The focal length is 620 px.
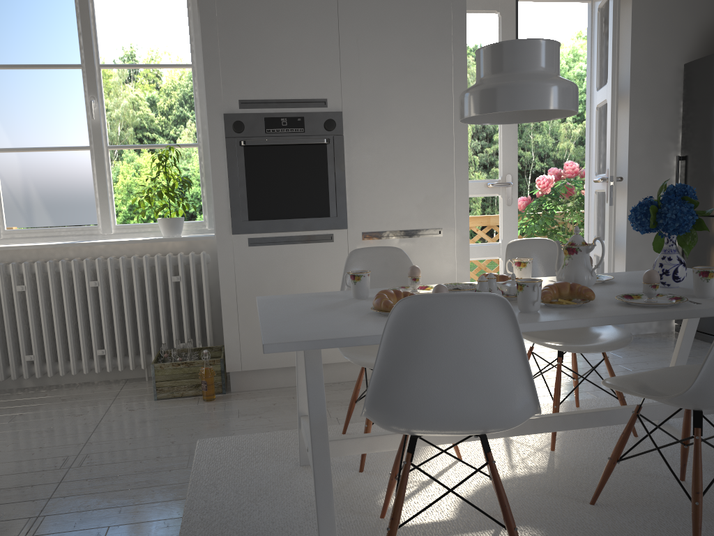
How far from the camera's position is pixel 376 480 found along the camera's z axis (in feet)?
7.32

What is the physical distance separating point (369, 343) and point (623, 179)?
2964mm

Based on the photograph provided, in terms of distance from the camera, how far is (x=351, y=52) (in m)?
3.19

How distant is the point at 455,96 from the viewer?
3321 millimetres

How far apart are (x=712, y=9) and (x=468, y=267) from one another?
98.4 inches

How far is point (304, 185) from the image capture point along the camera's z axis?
3243 mm

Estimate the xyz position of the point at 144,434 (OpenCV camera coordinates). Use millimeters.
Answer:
(-961, 643, 2795)

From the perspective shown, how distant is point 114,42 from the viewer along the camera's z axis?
1088 cm

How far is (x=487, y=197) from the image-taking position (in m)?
13.3

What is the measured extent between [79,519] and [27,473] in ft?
1.75

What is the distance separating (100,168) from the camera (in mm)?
3672

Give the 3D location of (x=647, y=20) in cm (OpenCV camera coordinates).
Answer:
(188, -175, 399)

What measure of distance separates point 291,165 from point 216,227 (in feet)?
1.65

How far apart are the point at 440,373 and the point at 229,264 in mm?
2013

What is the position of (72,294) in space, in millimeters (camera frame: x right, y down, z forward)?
(-1632, 11, 3540)

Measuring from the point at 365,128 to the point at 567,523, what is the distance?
2.17 meters

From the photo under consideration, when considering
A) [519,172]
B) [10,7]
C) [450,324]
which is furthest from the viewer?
[519,172]

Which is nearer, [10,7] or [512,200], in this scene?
[10,7]

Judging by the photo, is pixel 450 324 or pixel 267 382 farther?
pixel 267 382

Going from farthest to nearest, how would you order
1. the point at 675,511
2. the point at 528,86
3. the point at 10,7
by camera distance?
the point at 10,7
the point at 675,511
the point at 528,86

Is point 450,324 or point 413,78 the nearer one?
point 450,324

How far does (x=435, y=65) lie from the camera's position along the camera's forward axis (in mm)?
3279

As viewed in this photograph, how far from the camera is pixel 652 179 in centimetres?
416
